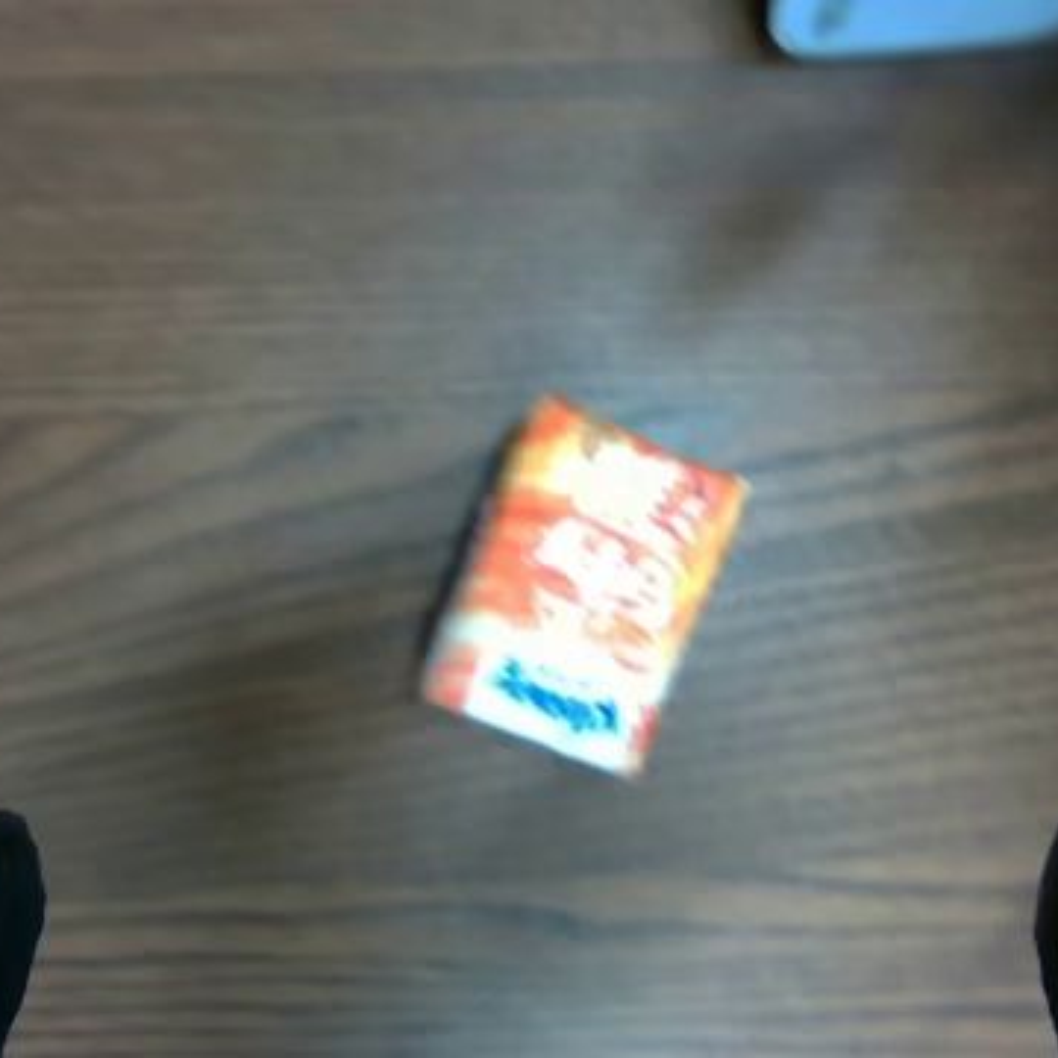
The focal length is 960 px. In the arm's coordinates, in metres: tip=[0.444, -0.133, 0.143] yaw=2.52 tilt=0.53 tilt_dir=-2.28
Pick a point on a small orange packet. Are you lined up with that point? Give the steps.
Small orange packet: at (609, 518)
Going straight down, the gripper lands at: (488, 723)
Offset right in the image ≈ 0.026 m
Offset up in the image ≈ 0.046 m
Image right, in the arm's axes = (cos(yaw), sin(yaw)) = (cos(2.52), sin(2.52)) = (-0.813, 0.582)
Image up, in the arm's axes = (-sin(yaw), cos(yaw)) = (-0.582, -0.813)
Move = offset right × image right + offset up × image up = 0.026 × (-0.813, 0.582) + 0.046 × (-0.582, -0.813) = (-0.048, -0.022) m
Target = tip + move = (0.444, -0.133) + (-0.048, -0.022) = (0.396, -0.155) m
Length of the move = √((-0.048)² + (-0.022)²) = 0.053 m
Lined up (within 0.02 m)? 0.053 ≥ 0.02, so no
